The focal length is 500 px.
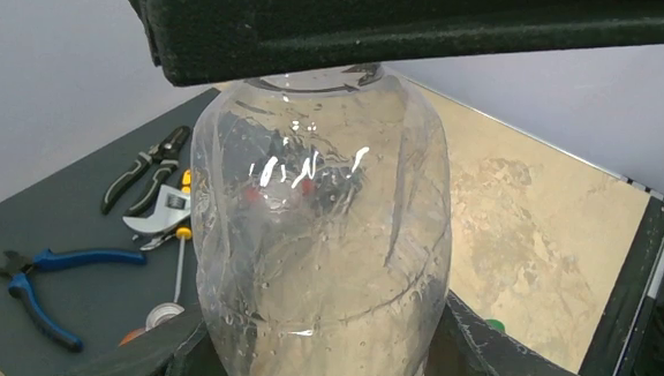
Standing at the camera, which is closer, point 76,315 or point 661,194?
point 76,315

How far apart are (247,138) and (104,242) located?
54.6 centimetres

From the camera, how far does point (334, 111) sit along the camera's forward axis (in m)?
0.088

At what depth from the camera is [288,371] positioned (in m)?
0.094

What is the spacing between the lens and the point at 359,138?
3.47 inches

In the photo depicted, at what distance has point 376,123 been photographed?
0.089 metres

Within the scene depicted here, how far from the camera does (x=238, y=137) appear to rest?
9.0 centimetres

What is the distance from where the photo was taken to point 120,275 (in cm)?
54.8

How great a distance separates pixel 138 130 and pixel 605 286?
0.665 metres

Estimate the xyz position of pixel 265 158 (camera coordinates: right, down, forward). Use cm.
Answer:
(-1.1, -0.5, 8.8)

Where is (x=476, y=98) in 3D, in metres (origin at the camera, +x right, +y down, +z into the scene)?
(0.269, -0.166, 0.912)

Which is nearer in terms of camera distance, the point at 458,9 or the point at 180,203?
the point at 458,9

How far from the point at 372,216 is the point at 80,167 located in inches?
25.84

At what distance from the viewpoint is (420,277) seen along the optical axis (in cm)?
9.7

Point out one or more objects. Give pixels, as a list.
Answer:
- clear crinkled plastic bottle (318, 246)

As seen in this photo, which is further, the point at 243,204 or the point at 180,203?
the point at 180,203

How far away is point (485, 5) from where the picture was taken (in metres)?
0.070

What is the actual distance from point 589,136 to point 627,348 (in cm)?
38.8
